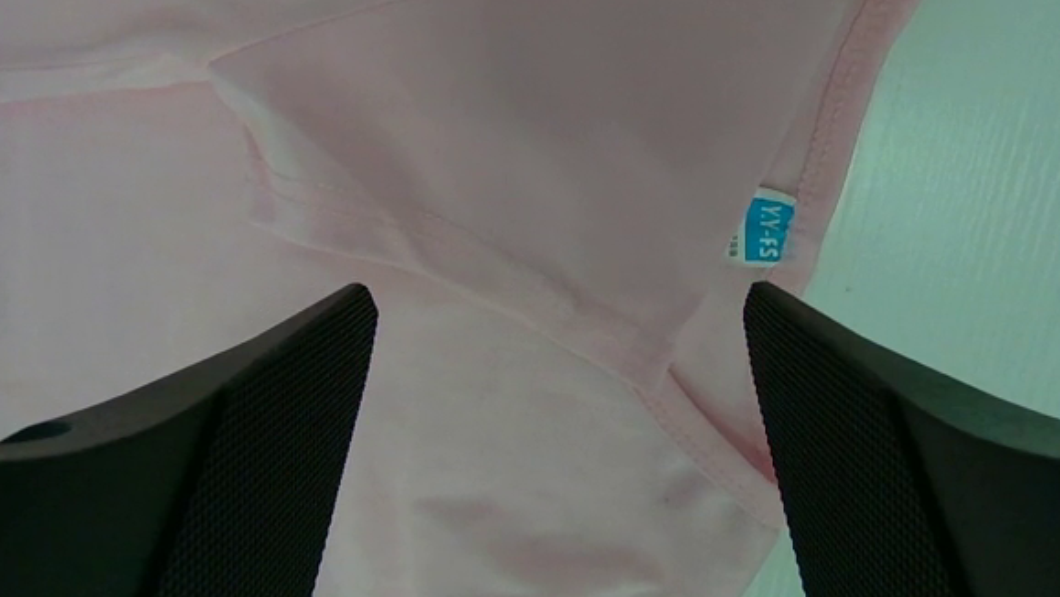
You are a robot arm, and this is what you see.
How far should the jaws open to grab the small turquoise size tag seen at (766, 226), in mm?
Just about 15 millimetres.
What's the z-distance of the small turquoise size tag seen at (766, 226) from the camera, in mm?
That's 214 millimetres.
